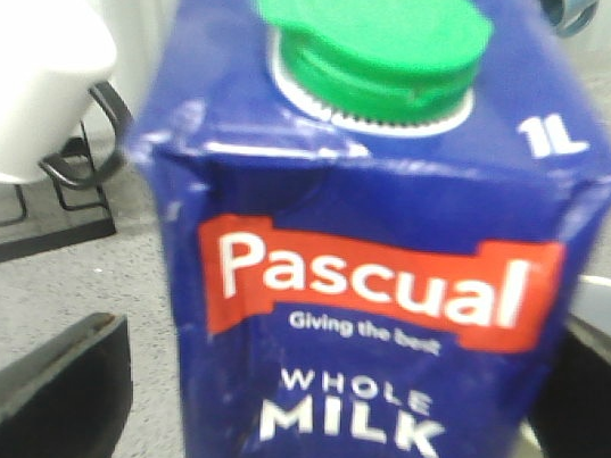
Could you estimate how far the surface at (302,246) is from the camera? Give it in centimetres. 6.9 cm.
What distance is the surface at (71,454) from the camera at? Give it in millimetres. 85 mm.
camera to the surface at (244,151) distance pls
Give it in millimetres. 63 mm.
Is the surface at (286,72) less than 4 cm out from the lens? No.
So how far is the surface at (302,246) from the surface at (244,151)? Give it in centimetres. 1.4 cm.
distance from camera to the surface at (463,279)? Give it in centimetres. 6.7 cm.
